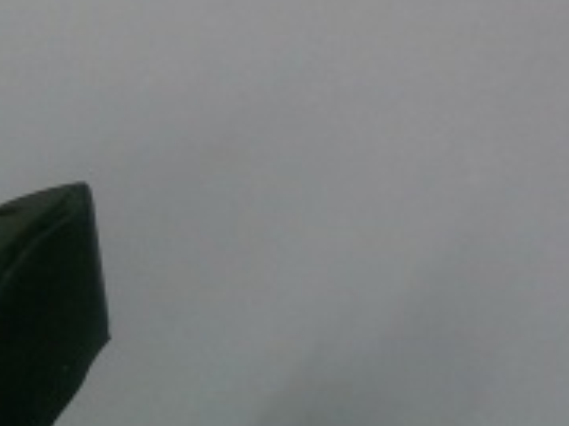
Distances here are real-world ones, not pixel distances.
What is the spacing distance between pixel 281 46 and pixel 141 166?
6.5 centimetres

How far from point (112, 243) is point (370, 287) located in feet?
0.216

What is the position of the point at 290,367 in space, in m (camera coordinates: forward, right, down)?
(0.159, 0.002, 0.034)

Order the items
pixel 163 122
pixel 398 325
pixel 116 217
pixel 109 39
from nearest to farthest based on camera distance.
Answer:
pixel 398 325 → pixel 116 217 → pixel 163 122 → pixel 109 39

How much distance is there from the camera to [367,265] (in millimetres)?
175

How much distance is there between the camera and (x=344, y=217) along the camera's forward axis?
7.25 inches

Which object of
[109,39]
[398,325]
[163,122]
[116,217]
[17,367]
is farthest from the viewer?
[109,39]

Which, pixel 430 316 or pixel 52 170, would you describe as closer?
pixel 430 316

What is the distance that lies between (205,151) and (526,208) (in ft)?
0.300

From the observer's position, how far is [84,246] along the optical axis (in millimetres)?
90

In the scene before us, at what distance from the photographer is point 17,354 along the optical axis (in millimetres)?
77

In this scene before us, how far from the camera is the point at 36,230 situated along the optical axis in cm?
8.2

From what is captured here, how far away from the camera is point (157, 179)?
0.194 m

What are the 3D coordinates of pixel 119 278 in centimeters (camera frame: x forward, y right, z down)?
(17.5, -3.9, 1.5)

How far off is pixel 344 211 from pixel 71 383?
0.357 ft

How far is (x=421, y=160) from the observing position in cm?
19.5

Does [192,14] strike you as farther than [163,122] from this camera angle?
Yes

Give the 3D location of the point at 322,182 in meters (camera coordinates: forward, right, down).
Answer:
(0.191, 0.011, -0.009)

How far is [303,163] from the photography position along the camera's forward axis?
0.642 ft

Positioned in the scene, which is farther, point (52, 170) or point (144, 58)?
point (144, 58)

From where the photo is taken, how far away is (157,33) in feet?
0.761

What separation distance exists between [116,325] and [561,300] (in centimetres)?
10.7

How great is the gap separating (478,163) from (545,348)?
58 millimetres
